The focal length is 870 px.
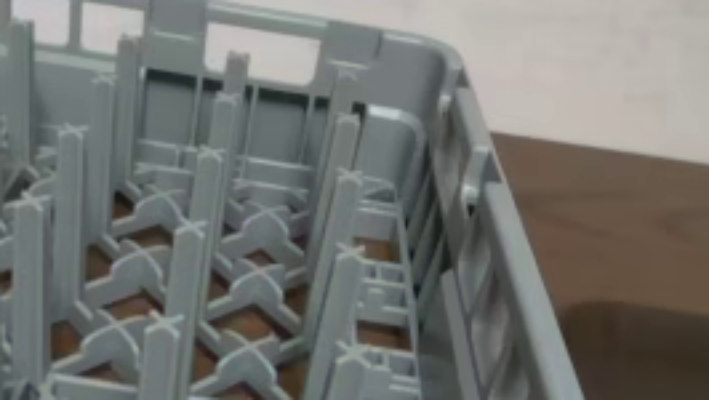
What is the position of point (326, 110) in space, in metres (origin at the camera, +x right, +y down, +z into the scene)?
(-0.017, -0.049, 0.484)

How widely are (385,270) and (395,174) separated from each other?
7.8cm

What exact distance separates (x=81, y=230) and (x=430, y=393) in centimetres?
15.4

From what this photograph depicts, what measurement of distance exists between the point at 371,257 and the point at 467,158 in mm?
111

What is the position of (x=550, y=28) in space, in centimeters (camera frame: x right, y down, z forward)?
(12.9, -11.5, 60.8)

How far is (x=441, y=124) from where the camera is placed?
0.437m

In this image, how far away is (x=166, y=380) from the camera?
0.236 m

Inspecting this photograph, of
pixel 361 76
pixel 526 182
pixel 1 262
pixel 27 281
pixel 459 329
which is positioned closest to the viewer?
pixel 27 281

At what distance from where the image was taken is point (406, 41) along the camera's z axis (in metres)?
0.465

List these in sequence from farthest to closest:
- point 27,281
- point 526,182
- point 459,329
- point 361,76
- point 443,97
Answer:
1. point 526,182
2. point 361,76
3. point 443,97
4. point 459,329
5. point 27,281

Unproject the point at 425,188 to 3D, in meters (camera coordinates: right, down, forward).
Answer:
(0.034, -0.006, 0.444)

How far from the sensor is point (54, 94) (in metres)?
0.468

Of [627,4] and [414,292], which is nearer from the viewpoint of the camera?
[414,292]

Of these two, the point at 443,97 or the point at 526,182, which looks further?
the point at 526,182

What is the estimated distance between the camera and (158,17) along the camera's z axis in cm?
45.9

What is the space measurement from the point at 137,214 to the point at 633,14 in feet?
1.211

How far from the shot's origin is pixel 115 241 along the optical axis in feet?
1.347

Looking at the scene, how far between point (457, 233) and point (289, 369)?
8.8 centimetres

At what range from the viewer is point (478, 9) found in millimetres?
598

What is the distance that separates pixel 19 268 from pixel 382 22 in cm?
37.0

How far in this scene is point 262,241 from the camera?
1.443ft

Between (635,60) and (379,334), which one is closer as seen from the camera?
(379,334)

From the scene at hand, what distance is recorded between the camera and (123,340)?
1.092 feet
